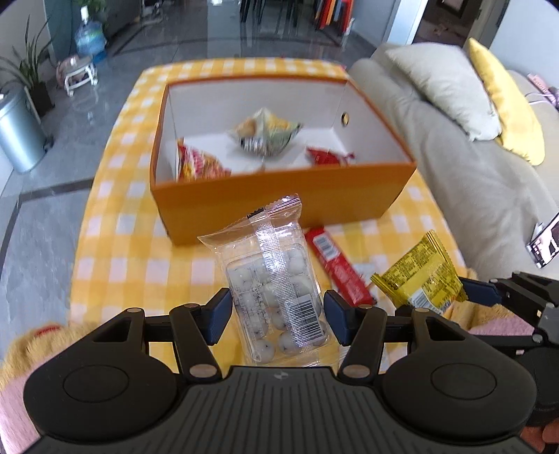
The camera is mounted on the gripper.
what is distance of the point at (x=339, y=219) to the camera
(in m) The camera is 0.34 m from the point at (x=339, y=219).
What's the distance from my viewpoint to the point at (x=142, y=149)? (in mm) The point at (x=142, y=149) sits about 382 mm away.
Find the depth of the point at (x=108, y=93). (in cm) Close to 116 cm.
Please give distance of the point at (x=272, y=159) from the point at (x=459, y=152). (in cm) That's roughly 50 cm.
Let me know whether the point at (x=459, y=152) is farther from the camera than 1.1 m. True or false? False.
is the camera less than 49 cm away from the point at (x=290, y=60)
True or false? False.
